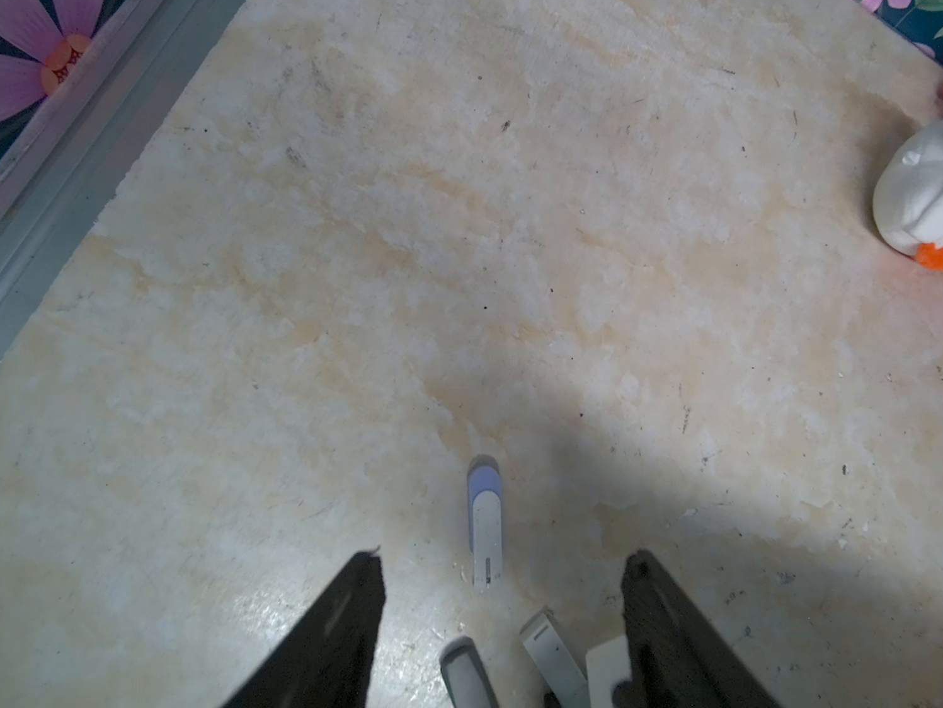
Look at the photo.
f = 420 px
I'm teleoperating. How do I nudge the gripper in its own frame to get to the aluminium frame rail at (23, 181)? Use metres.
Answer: 0.269 metres left, 0.052 metres up and 0.180 metres forward.
